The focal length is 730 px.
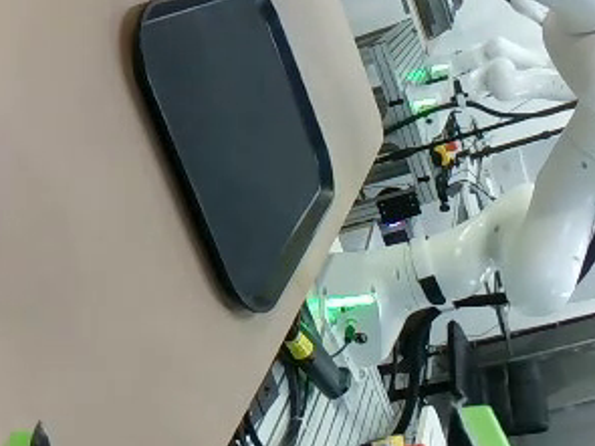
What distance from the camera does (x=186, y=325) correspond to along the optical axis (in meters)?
0.502

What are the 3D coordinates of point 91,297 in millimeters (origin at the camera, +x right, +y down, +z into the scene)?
(-117, 43, 406)

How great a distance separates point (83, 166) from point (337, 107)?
0.742m

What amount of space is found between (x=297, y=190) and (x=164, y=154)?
301mm

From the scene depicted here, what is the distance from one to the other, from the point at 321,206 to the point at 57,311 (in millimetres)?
508

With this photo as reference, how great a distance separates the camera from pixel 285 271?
699 millimetres

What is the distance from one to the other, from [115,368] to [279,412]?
55.9 cm

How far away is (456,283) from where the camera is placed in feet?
3.300

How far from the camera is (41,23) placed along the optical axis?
0.430 m

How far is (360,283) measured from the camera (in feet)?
3.341

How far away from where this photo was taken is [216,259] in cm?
55.9

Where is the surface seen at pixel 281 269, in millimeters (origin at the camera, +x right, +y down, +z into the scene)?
(-15, 44, 694)

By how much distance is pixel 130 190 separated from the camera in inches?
18.97

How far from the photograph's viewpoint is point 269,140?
78.6 centimetres

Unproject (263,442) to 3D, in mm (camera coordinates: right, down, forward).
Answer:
(-41, 275, 887)

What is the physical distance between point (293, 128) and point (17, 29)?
50.4cm

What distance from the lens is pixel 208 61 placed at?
26.65 inches

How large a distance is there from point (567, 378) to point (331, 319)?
10.788ft
